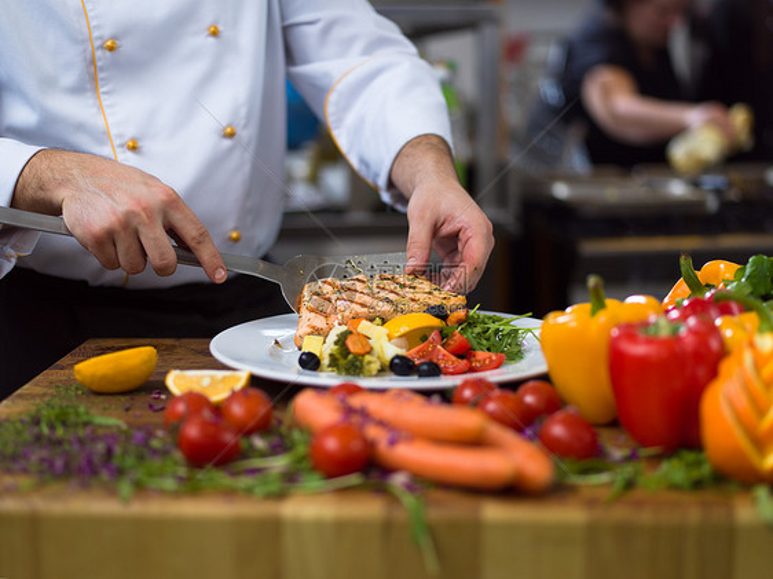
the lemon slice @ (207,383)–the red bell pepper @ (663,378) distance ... 0.356 m
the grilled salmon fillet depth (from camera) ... 1.193 m
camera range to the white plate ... 1.126 m
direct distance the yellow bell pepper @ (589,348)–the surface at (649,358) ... 0.081 m
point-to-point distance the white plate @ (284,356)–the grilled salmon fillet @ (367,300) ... 0.111 m
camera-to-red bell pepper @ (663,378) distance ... 0.894 m
